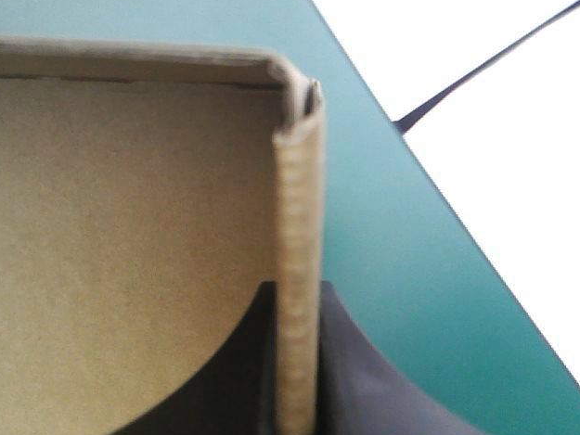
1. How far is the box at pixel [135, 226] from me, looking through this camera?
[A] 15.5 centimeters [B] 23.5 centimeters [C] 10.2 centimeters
A
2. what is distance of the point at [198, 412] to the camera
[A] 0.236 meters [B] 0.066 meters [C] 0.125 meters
B
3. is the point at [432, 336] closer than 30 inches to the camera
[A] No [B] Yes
B
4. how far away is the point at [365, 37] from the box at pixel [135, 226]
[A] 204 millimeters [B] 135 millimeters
A
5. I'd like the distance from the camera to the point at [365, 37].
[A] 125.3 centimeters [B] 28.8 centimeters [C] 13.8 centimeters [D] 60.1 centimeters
B
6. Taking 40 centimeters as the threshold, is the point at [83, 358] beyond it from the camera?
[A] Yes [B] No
B
